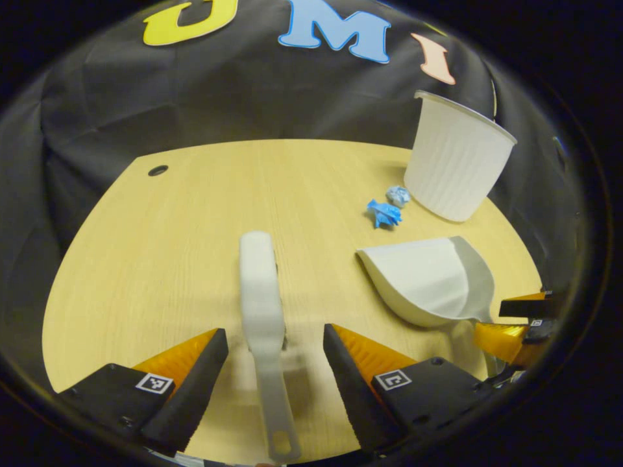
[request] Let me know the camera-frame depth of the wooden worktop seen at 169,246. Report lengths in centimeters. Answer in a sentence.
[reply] The wooden worktop seen at 169,246 sits 25.9cm from the camera.
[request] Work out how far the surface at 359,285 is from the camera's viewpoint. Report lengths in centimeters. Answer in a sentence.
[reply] The distance from the camera to the surface at 359,285 is 26.3cm.
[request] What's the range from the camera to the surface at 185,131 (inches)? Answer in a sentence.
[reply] From the lens, the surface at 185,131 is about 17.7in away.
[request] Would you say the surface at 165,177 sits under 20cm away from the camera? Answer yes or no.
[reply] No
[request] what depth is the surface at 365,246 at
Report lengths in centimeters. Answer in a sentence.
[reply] The surface at 365,246 lies at roughly 31.3cm from the camera.
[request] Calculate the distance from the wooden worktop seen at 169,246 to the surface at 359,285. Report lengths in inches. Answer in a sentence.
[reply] The distance separating the wooden worktop seen at 169,246 and the surface at 359,285 is roughly 11.2in.
